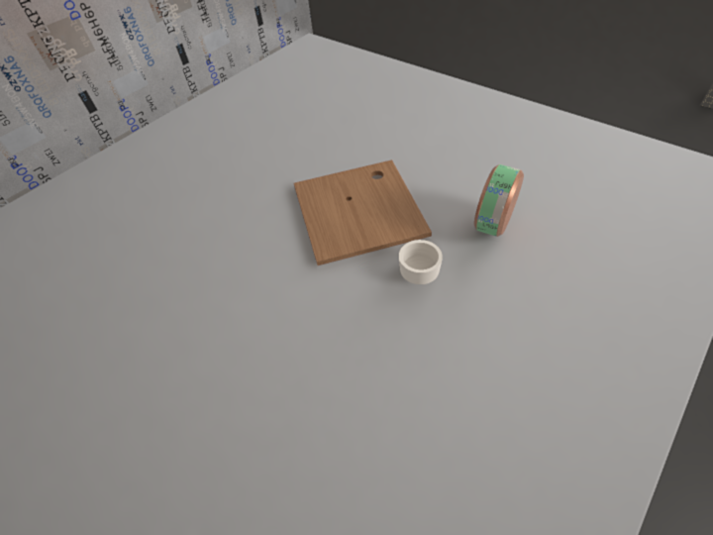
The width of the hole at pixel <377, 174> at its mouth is 0.8 inches.
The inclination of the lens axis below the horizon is 51°.
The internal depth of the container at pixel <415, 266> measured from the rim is 0.8 inches.
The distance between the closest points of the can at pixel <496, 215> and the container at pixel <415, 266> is 2.2 inches.
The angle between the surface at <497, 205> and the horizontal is 56°.
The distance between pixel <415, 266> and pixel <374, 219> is 3.7 inches.
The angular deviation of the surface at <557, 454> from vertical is 90°.
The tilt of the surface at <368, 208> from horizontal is 0°.
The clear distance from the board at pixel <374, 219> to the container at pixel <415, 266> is 0.9 inches.
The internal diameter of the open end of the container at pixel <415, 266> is 1.7 inches.
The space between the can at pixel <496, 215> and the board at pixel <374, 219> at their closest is 2.1 inches.
